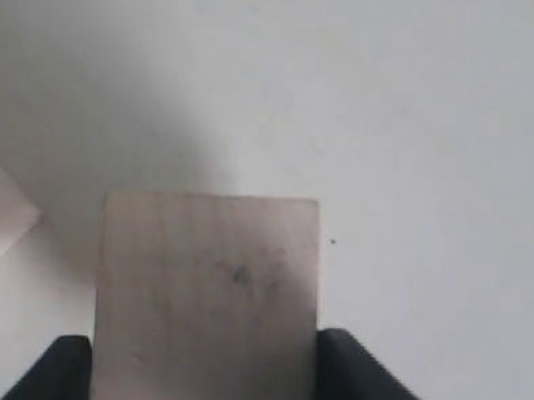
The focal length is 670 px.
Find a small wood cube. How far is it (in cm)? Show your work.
Pixel: (205, 298)
Endpoints: (96, 305), (315, 316)
Size in pixels = sqrt((315 - 96)**2 + (316 - 305)**2) = 219 px
True size ~ 3.6 cm
Distance from the camera = focal length * true size / size in pixels = 670 * 3.6 / 219 = 11.0 cm
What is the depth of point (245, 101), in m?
0.18
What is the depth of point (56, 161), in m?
0.17
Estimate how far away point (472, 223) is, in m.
0.17
